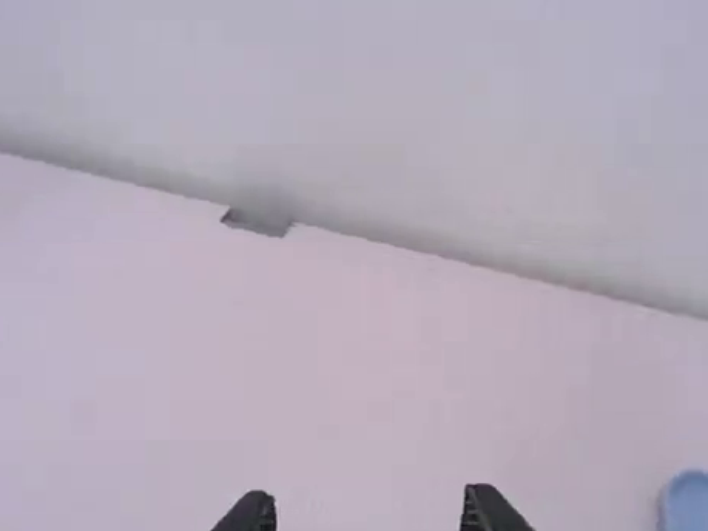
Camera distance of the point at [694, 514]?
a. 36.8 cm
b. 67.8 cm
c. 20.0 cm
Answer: a
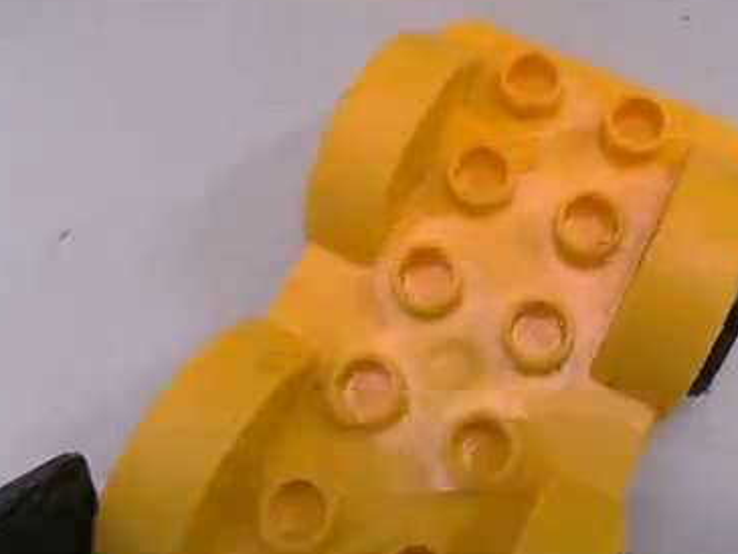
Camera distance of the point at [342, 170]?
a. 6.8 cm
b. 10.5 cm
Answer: b
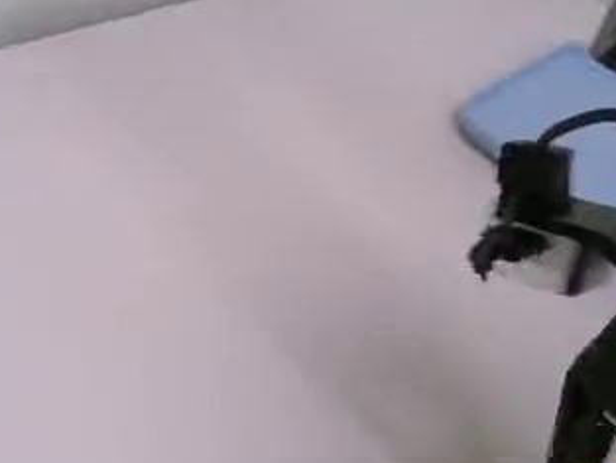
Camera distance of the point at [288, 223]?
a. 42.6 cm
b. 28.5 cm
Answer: a
